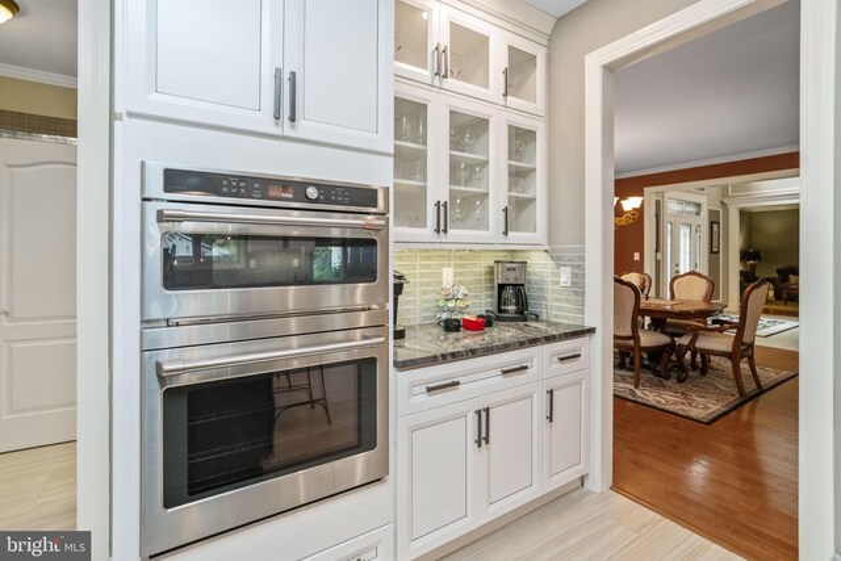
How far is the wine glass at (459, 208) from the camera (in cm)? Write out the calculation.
Edges: (458, 197), (459, 222)
Actual size ≈ 14.1 cm
Apparent size = √((459 - 458)² + (222 - 197)²) = 25 px
Focal length ≈ 430 px
Distance = focal length · actual size / apparent size = 430 · 14.1 / 25 = 242.5 cm
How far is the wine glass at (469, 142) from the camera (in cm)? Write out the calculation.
Edges: (470, 128), (466, 153)
Actual size ≈ 13.6 cm
Apparent size = √((470 - 466)² + (153 - 128)²) = 25 px
Distance = focal length · actual size / apparent size = 430 · 13.6 / 25 = 233.9 cm
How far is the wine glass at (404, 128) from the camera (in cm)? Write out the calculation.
Edges: (404, 114), (402, 141)
Actual size ≈ 13.3 cm
Apparent size = √((404 - 402)² + (141 - 114)²) = 27 px
Distance = focal length · actual size / apparent size = 430 · 13.3 / 27 = 211.8 cm
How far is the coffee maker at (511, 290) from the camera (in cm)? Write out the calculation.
Edges: (510, 261), (512, 321)
Actual size ≈ 37.0 cm
Apparent size = √((512 - 510)² + (321 - 261)²) = 60 px
Distance = focal length · actual size / apparent size = 430 · 37.0 / 60 = 265.2 cm
